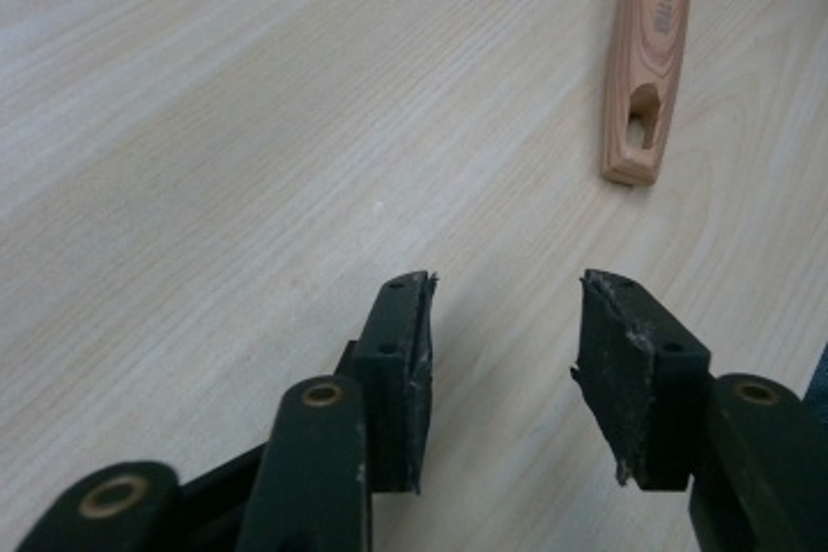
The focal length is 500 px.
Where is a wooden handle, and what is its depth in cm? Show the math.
Location: (626, 139)
Edges: (608, 86), (674, 94)
Size in pixels = √((674 − 608)² + (94 − 86)²) = 66 px
Physical size ≈ 2.0 cm
Distance = focal length × physical size / size in pixels = 500 × 2.0 / 66 = 15.2 cm
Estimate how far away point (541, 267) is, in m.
0.141
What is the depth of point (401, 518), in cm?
11.2
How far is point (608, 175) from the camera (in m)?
0.155
